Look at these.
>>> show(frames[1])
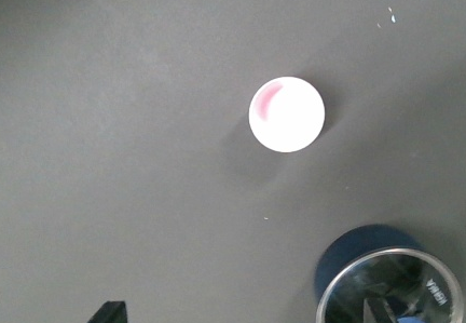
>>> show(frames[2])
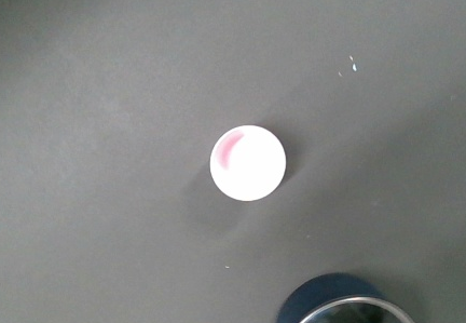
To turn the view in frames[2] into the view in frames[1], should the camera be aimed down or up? down
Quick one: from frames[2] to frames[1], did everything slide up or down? up
